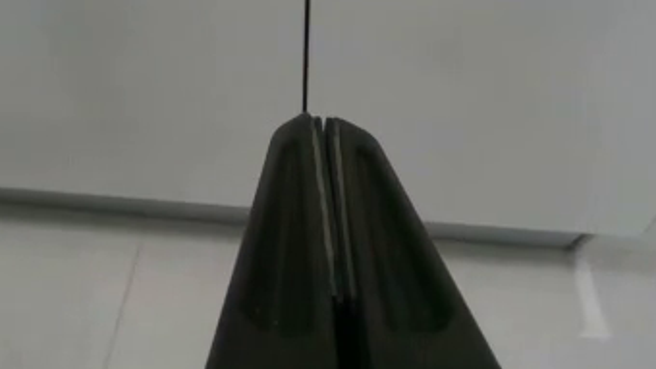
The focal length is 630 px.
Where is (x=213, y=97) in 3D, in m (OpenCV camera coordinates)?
(-0.116, -0.087, 0.625)

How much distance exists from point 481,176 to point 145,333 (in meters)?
0.440

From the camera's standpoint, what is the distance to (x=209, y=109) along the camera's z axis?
2.104 feet

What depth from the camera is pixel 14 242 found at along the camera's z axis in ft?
2.716

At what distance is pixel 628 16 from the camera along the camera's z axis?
539 mm

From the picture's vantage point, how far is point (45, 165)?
0.729 m

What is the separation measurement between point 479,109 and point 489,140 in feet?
0.157

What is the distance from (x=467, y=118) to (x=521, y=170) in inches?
4.25

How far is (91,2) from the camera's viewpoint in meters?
0.532

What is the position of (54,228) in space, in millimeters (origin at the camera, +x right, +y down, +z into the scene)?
(-376, 61, 844)

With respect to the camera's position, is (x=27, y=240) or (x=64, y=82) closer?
(x=64, y=82)

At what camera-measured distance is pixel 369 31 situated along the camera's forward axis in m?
0.556

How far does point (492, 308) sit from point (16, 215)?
0.651 m

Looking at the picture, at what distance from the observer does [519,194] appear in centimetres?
74.5

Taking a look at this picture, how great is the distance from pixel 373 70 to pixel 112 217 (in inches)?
18.14

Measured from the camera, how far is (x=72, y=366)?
73.8 cm

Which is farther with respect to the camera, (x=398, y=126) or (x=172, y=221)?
(x=172, y=221)

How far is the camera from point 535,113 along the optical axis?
63.3 centimetres

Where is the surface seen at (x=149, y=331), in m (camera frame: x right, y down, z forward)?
(-0.220, 0.180, 0.769)

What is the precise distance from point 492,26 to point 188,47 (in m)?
0.272
